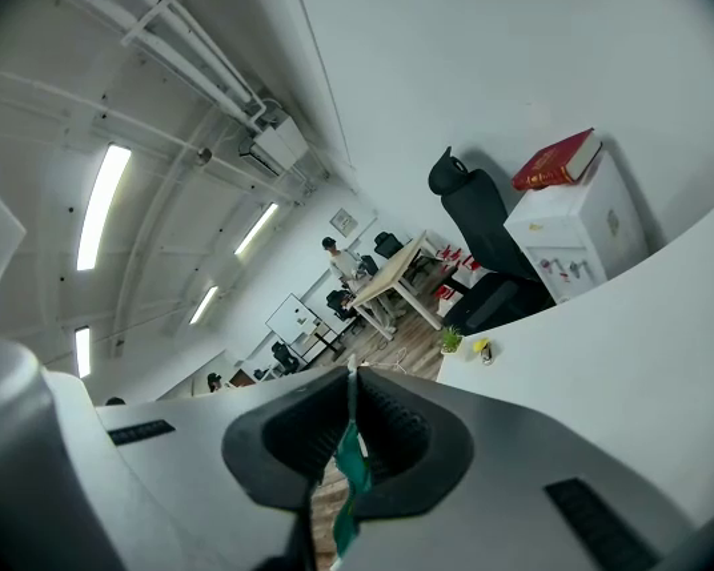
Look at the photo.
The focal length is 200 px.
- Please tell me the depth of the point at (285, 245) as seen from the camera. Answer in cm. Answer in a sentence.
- The z-distance from the camera to the point at (285, 245) is 493.6 cm.
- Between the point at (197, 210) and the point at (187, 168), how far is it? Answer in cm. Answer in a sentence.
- As the crow flies, the point at (187, 168) to the point at (197, 210) is 91.8 cm.
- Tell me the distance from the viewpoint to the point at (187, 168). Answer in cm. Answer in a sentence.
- The z-distance from the camera to the point at (187, 168) is 187.7 cm.
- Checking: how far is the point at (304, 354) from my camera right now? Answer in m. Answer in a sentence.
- Looking through the camera, the point at (304, 354) is about 5.432 m away.
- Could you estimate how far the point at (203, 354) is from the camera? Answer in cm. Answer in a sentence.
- Looking through the camera, the point at (203, 354) is about 489.4 cm away.
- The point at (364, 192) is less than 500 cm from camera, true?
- yes
